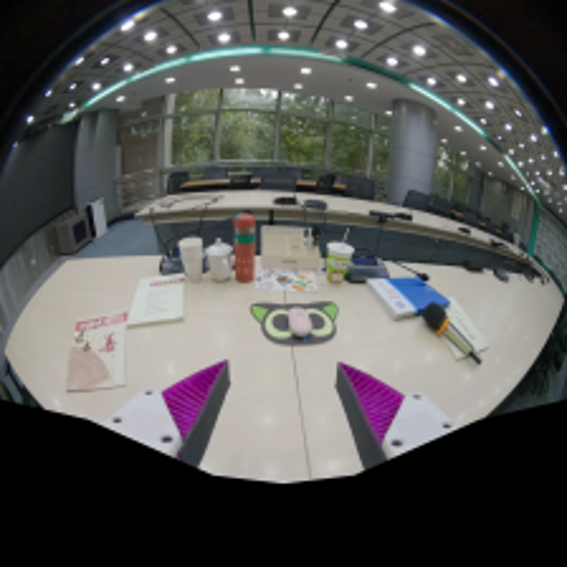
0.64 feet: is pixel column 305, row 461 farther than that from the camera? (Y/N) Y
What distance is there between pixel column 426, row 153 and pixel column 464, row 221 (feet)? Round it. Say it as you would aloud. five feet
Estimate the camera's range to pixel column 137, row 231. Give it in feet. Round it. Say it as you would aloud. eleven feet
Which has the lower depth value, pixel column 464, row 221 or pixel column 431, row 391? pixel column 431, row 391
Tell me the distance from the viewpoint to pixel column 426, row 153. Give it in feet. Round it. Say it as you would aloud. ten feet
